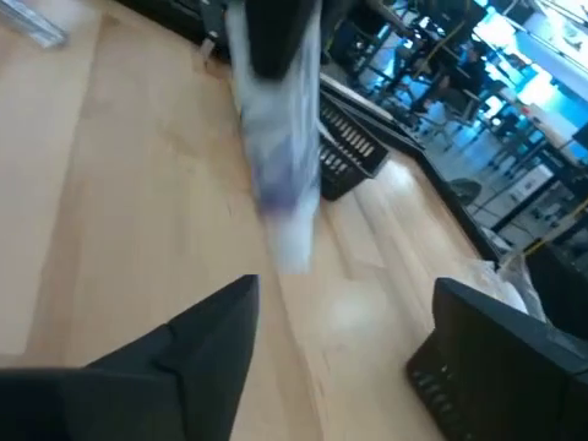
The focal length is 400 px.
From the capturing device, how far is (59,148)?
9.70 inches

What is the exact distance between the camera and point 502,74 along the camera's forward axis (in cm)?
378.7

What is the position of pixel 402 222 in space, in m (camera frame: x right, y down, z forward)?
(0.133, 0.002, 0.481)

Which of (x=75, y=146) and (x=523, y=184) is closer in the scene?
(x=75, y=146)

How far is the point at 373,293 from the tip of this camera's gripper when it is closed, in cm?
23.4

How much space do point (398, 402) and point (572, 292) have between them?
7.980ft

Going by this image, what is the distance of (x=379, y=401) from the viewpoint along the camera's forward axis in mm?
251

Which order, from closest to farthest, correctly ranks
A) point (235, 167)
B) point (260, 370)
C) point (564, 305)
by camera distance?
1. point (260, 370)
2. point (235, 167)
3. point (564, 305)

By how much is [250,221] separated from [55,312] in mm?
150

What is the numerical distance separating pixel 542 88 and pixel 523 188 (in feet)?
3.63

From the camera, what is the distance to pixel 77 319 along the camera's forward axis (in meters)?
0.18

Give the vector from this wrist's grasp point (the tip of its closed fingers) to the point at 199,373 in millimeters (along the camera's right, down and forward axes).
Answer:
(-33, 7, -40)

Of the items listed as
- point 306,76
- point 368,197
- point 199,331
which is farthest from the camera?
point 368,197

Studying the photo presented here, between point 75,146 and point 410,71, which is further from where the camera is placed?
point 410,71

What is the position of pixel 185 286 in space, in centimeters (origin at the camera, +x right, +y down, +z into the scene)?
(-6.1, 3.7, 22.9)

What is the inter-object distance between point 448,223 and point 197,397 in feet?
1.87

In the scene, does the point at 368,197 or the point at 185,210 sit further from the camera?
the point at 368,197

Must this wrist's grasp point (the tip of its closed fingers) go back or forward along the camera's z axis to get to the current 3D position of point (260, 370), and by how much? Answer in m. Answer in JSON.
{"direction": "forward", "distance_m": 0.109}

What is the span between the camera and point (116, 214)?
9.29 inches

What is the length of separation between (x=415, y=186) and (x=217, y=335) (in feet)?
1.88

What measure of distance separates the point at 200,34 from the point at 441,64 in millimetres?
3406

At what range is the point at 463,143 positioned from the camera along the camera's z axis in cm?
363.2

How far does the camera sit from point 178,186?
0.28m

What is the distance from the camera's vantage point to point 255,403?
0.20 meters

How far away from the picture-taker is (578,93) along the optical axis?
3.52 m

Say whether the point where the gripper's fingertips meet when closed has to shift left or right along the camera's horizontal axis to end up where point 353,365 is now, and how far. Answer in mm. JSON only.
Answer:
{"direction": "right", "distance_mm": 23}

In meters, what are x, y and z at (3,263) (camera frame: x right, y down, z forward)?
(-0.128, 0.019, 0.181)
